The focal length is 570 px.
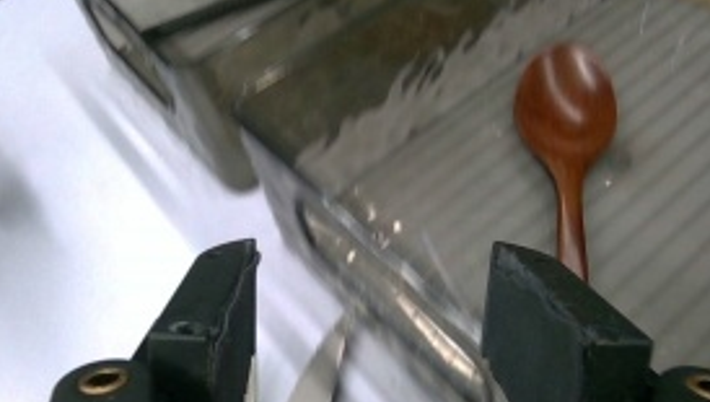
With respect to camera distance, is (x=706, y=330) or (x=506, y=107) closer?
(x=706, y=330)

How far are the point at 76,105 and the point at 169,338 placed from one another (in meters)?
0.299

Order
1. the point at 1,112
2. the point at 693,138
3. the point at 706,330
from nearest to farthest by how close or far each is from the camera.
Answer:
the point at 706,330 < the point at 693,138 < the point at 1,112

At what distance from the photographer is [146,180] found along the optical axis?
0.276 metres

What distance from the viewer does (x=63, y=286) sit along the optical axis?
9.56 inches

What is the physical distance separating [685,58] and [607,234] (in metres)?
0.112

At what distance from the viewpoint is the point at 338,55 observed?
0.784 feet

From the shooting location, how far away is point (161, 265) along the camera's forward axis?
24.3 cm

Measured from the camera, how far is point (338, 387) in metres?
0.199

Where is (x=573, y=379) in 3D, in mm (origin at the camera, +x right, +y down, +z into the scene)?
(28, 23, 72)

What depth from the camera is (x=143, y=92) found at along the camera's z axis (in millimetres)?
295

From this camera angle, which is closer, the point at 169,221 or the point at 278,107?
the point at 278,107

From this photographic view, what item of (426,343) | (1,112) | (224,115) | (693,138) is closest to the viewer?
(426,343)

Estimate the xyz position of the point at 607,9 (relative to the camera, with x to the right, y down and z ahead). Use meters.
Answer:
(0.131, -0.099, 0.310)

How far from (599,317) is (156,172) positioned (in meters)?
0.244

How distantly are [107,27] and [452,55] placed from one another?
167 mm

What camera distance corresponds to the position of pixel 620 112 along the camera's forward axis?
10.37 inches

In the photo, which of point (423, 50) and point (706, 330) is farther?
point (423, 50)

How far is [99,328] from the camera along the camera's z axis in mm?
227

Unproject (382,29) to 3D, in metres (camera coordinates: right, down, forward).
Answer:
(0.011, -0.073, 0.248)

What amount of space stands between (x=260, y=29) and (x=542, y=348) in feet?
0.546

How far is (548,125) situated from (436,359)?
12.4 cm

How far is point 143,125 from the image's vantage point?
0.302 meters
